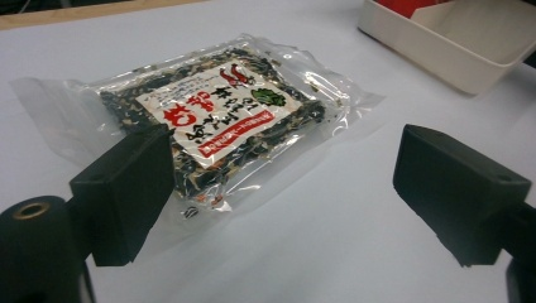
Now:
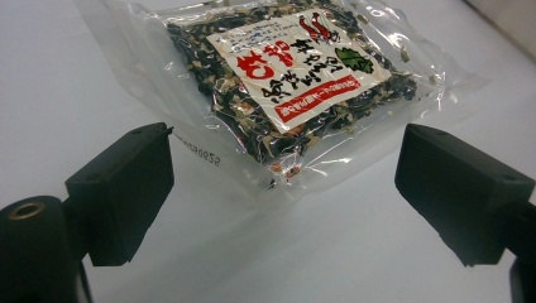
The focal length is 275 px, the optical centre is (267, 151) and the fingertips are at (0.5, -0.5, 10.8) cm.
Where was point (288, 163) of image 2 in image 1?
[212, 193]
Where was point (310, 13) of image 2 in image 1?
[229, 64]
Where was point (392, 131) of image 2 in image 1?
[306, 151]
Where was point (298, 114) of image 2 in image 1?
[219, 149]
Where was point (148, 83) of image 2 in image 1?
[80, 145]
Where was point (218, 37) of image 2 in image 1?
[146, 96]
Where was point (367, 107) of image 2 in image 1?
[281, 134]
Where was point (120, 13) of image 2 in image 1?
[55, 89]
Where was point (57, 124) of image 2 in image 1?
out of view
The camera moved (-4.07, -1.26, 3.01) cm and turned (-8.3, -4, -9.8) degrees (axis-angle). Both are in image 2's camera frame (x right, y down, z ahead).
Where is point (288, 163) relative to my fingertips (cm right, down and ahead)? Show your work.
Match in image 1: (212, 193)
Lens distortion: small
Corrected for the turn = (212, 193) rotated by (8.3, 4, 9.8) degrees = (229, 145)
Disparity in x = 229 - 288 = -59 px
Pixels from centre = 229 - 267 = -38 px
Depth = (focal length * move right - pixels from centre * move ahead) / disparity = (275 * (-4.07) - (-38) * 3.01) / (-59) = (-1119.25 - (-114.38)) / (-59) = -1004.87 / (-59) = 17.0 cm
Right of the camera = (x - centre x) * depth / focal length = (288 - 267) * 17.0 / 275 = 1.3 cm
Down from the camera = (y - centre y) * depth / focal length = (163 - 151) * 17.0 / 275 = 0.7 cm
Offset = (right, down, depth) - fingertips = (1.3, 0.7, 17.0) - (0.5, -0.5, 10.8) = (0.8, 1.2, 6.2) cm
Between the fingers? no
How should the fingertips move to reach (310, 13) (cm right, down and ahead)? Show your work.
Match in image 1: (229, 64)
Lens distortion: small
Corrected for the turn = (229, 64) rotated by (8.3, 4, 9.8) degrees = (266, 15)
Disparity in x = 266 - 310 = -44 px
Pixels from centre = 266 - 267 = -1 px
Depth = (focal length * move right - pixels from centre * move ahead) / disparity = (275 * (-4.07) - (-1) * 3.01) / (-44) = (-1119.25 - (-3.01)) / (-44) = -1116.24 / (-44) = 25.4 cm
Right of the camera = (x - centre x) * depth / focal length = (310 - 267) * 25.4 / 275 = 4.0 cm
Down from the camera = (y - centre y) * depth / focal length = (13 - 151) * 25.4 / 275 = -12.7 cm
Offset = (right, down, depth) - fingertips = (4.0, -12.7, 25.4) - (0.5, -0.5, 10.8) = (3.5, -12.2, 14.6) cm
Between the fingers? no
